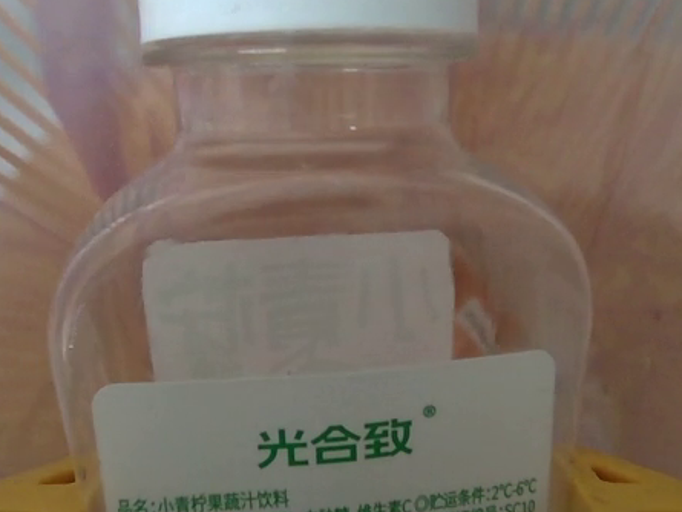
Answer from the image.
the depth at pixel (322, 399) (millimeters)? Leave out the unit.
67

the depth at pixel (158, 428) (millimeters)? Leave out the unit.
64

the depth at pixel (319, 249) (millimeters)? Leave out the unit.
68

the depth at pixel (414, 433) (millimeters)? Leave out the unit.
68

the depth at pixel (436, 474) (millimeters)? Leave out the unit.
69

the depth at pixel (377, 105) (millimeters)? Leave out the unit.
78

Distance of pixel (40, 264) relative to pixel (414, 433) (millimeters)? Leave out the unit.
124

